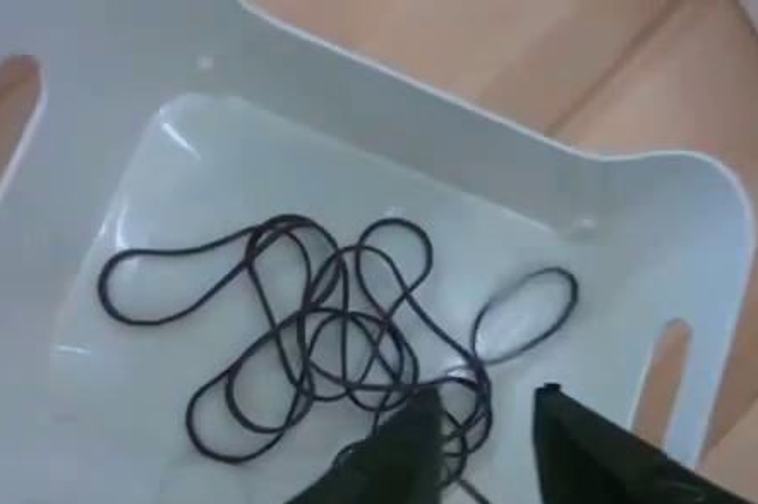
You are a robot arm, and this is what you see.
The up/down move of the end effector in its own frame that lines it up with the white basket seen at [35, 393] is 2.9 cm down.
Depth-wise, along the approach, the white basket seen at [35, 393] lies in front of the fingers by 6.1 cm.
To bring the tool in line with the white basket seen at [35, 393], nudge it left.
